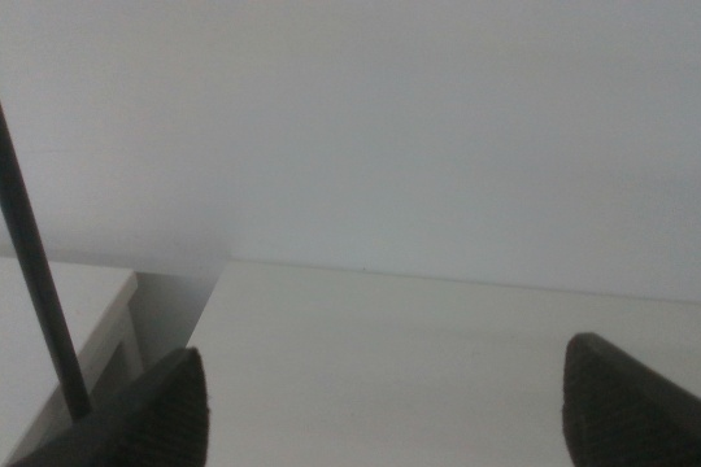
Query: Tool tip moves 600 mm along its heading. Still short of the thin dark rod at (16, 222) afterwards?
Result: Nope.
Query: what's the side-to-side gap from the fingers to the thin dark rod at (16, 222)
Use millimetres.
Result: Roughly 239 mm to the left for the thin dark rod at (16, 222).
